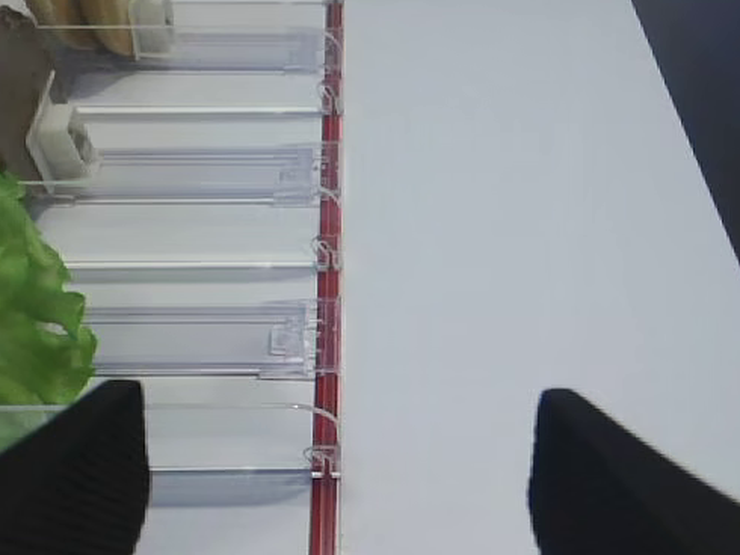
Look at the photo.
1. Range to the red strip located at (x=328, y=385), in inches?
about 12.7 in
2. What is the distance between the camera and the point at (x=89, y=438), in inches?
about 3.8 in
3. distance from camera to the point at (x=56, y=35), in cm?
about 40.7 cm
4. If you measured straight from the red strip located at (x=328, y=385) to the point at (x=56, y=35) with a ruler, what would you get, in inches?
about 10.0 in
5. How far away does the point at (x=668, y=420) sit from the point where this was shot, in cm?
about 32.0 cm
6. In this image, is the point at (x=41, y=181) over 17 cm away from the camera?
yes
